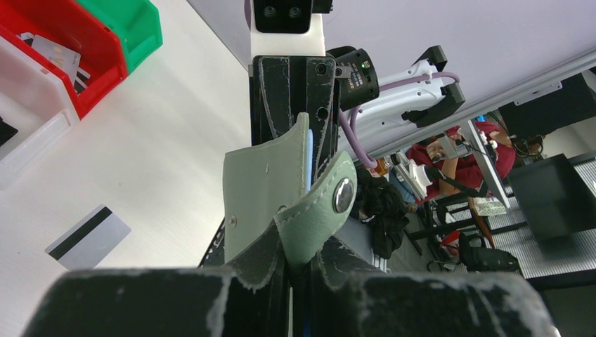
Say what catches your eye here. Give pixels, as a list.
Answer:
- card holder (263, 189)

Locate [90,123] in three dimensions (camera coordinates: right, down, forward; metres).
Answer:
(-0.312, -0.068, 0.442)

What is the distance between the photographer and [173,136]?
54.9 centimetres

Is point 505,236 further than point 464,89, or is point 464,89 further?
point 505,236

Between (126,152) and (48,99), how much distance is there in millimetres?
123

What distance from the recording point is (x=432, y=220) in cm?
427.6

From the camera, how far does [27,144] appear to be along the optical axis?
33.7 centimetres

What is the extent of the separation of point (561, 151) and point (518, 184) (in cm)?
74.4

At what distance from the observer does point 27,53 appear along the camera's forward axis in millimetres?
338

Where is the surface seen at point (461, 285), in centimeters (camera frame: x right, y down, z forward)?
(1.7, 1.3, 3.3)

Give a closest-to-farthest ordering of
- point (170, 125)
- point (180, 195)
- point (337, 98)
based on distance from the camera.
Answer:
1. point (337, 98)
2. point (180, 195)
3. point (170, 125)

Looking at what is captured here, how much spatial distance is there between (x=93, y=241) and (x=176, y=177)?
16.2 cm

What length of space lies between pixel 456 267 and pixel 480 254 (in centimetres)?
49.1

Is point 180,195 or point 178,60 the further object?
point 178,60

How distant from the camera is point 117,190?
1.431 feet

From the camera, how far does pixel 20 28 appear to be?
0.41 metres

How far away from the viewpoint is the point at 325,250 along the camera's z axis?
0.287 ft

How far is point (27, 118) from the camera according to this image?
0.38 m
